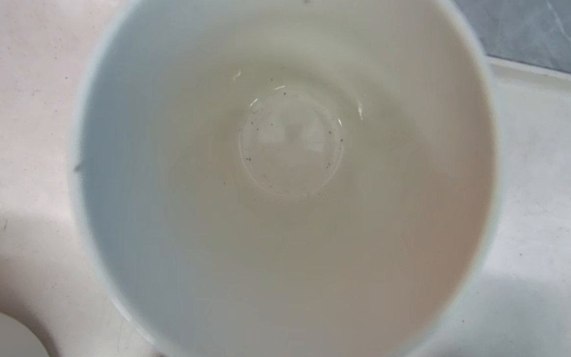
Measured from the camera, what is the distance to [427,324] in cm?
6.5

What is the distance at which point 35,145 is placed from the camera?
0.577 feet

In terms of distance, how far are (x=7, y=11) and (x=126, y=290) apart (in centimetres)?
17.9

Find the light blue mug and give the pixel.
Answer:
[283,143]

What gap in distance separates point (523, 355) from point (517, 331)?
0.014 metres

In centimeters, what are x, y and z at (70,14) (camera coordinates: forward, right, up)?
(16.6, -11.0, 7.9)

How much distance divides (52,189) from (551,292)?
0.273m

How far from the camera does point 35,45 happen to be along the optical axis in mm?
168

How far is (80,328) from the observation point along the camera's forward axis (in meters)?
0.190

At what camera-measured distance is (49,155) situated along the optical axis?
177 millimetres

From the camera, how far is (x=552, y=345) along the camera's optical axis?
18.9 centimetres

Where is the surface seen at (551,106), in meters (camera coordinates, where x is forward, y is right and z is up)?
(0.169, 0.141, 0.036)

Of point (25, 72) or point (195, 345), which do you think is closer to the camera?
point (195, 345)

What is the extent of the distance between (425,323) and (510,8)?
17.7cm

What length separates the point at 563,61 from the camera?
17.0 cm

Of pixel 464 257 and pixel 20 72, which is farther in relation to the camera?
pixel 20 72

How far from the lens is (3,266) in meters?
0.186
